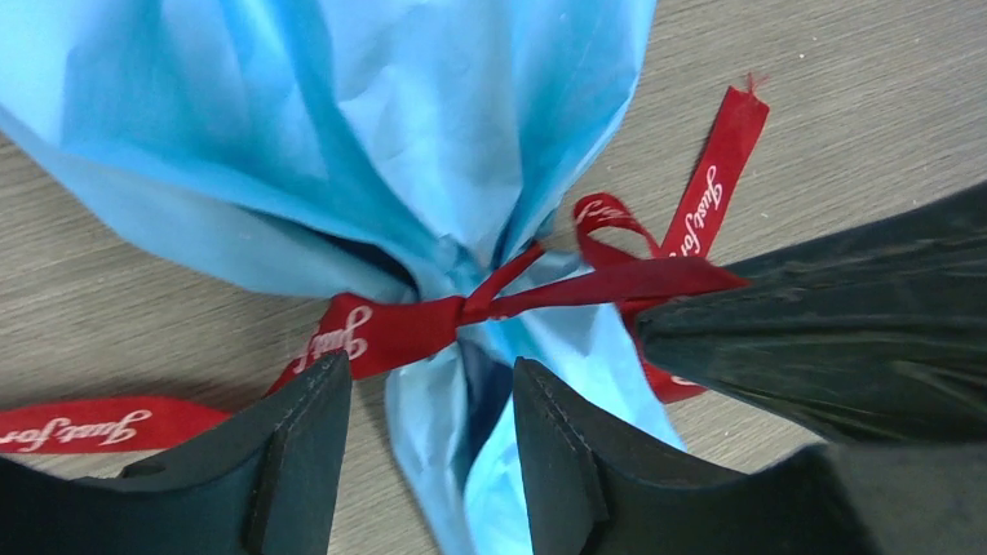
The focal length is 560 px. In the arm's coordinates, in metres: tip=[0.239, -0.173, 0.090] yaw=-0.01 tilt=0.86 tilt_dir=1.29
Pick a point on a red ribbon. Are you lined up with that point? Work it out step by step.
Red ribbon: at (388, 336)
Where the gripper would land if it went straight down: (415, 360)
Error right in the image ≈ -0.007 m
Error up in the image ≈ 0.007 m
Image right, in the arm's axes = (cos(yaw), sin(yaw)) = (cos(-0.01), sin(-0.01)) = (1.000, -0.010)
Image up, in the arm's axes = (-sin(yaw), cos(yaw)) = (0.010, 1.000)
Move = error right * image right + error up * image up = -0.007 * (1.000, -0.010) + 0.007 * (0.010, 1.000) = (-0.007, 0.007) m
Target = tip + move = (0.239, -0.173) + (-0.007, 0.007) = (0.232, -0.166) m
Distance to move = sqrt((-0.007)^2 + 0.007^2) = 0.010 m
Lined up (within 0.02 m)? 0.010 < 0.02, so yes
